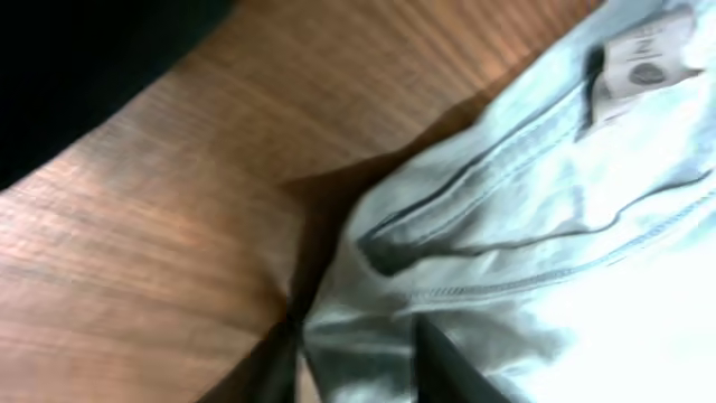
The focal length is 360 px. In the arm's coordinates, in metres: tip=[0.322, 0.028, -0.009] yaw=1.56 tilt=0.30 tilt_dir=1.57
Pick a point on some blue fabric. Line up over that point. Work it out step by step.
Blue fabric: at (358, 364)
Spot straight below the gripper: (352, 325)
Gap right in the picture ≈ 0.002 m
Gap up in the picture ≈ -0.014 m
Picture right, in the arm's axes = (cos(yaw), sin(yaw)) = (cos(1.56), sin(1.56)) = (0.011, 1.000)
Picture up, in the arm's axes = (-sin(yaw), cos(yaw)) = (-1.000, 0.011)
Move = gap right × picture right + gap up × picture up = 0.002 × (0.011, 1.000) + (-0.014) × (-1.000, 0.011) = (0.014, 0.002) m
Target = tip + move = (0.322, 0.028) + (0.014, 0.002) = (0.336, 0.030) m
Length of the move = √(0.014² + 0.002²) = 0.014 m
Already lined up (within 0.02 m)? 0.014 < 0.02, so yes
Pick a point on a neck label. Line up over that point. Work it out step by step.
Neck label: at (632, 67)
Spot straight below the gripper: (352, 325)
Gap right in the picture ≈ 0.061 m
Gap up in the picture ≈ 0.065 m
Picture right, in the arm's axes = (cos(yaw), sin(yaw)) = (cos(1.56), sin(1.56)) = (0.011, 1.000)
Picture up, in the arm's axes = (-sin(yaw), cos(yaw)) = (-1.000, 0.011)
Move = gap right × picture right + gap up × picture up = 0.061 × (0.011, 1.000) + 0.065 × (-1.000, 0.011) = (-0.064, 0.062) m
Target = tip + move = (0.322, 0.028) + (-0.064, 0.062) = (0.258, 0.090) m
Length of the move = √((-0.064)² + 0.062²) = 0.089 m
Already lined up (within 0.02 m)? 0.089 ≥ 0.02, so no
